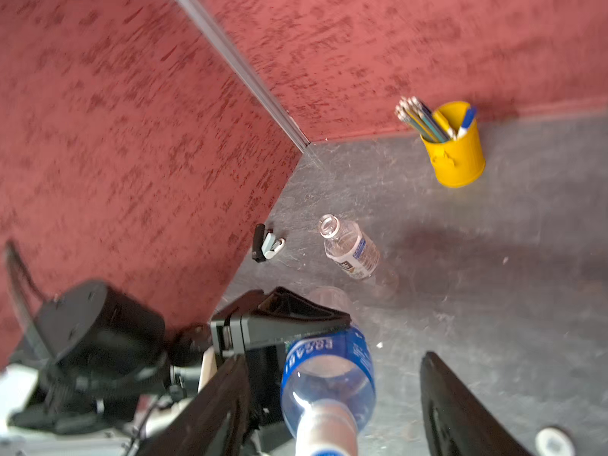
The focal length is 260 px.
Lining up with the wide white cap near (328, 426) — what's the left/right and up/down move for the gripper (centimeters)? Round it. left by 0 cm, down by 5 cm
